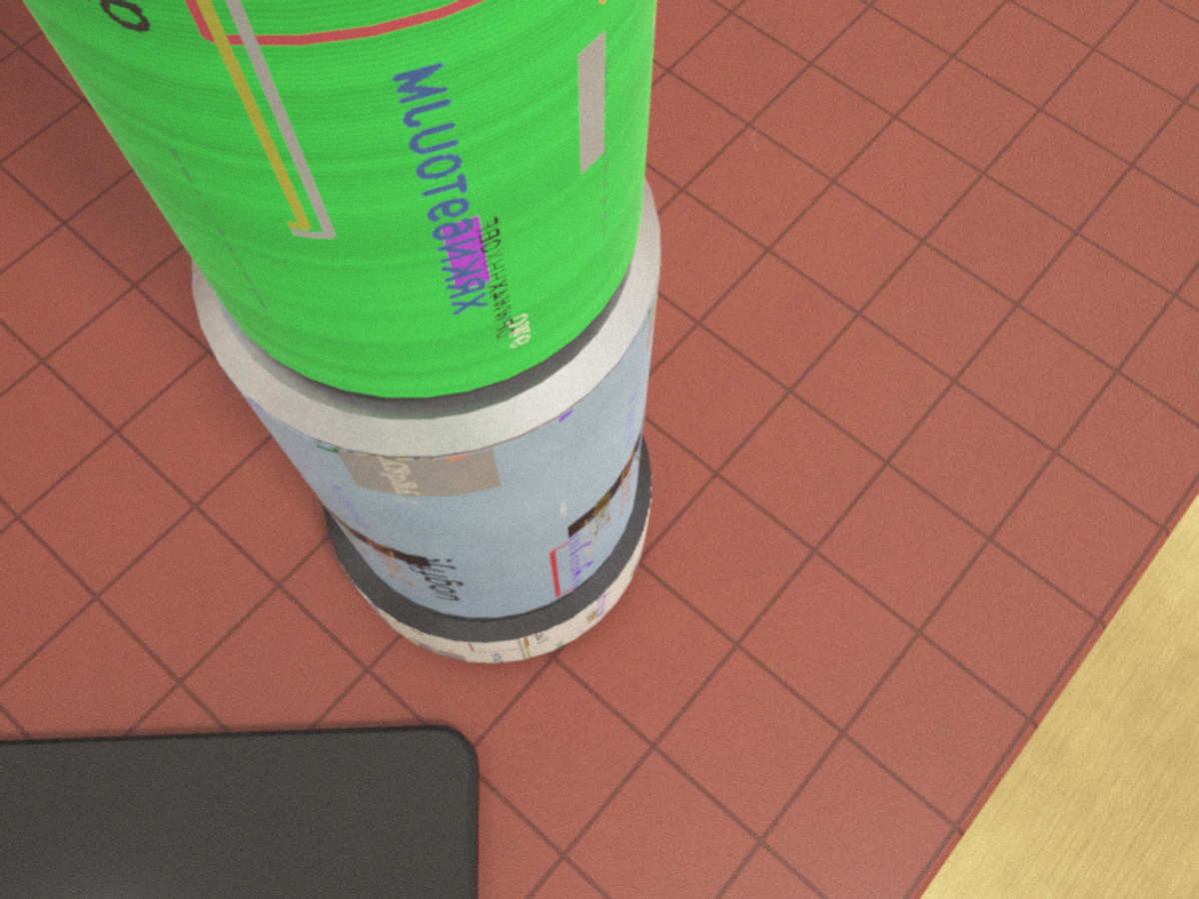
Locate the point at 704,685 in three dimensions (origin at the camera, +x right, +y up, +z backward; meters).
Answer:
(0.028, -0.064, -0.275)

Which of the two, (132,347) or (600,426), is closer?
(600,426)

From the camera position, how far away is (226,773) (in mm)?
258

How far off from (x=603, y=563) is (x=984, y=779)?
116 mm

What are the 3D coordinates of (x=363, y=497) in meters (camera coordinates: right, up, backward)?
(-0.039, -0.008, -0.170)

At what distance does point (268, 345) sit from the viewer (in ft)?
0.46

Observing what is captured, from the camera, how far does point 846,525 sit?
11.50 inches

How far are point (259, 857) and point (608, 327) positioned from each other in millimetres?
176

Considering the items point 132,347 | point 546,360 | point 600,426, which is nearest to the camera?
point 546,360

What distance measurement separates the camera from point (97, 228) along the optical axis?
330mm

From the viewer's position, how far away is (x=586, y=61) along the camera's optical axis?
0.324ft

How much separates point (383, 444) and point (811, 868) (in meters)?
0.17

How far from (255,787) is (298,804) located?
0.01 meters

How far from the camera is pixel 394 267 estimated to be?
0.11m

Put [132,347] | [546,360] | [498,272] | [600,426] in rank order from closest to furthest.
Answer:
1. [498,272]
2. [546,360]
3. [600,426]
4. [132,347]

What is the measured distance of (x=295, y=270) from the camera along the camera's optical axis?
11.3cm

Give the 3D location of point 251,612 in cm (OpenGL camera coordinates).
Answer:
(-9.6, -4.5, -28.2)

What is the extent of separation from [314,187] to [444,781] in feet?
0.63

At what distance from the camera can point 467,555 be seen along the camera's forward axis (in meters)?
0.19

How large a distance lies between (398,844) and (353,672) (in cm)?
4.7

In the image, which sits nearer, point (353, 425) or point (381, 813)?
point (353, 425)

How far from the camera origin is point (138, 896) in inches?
9.72

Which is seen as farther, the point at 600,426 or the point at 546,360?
the point at 600,426
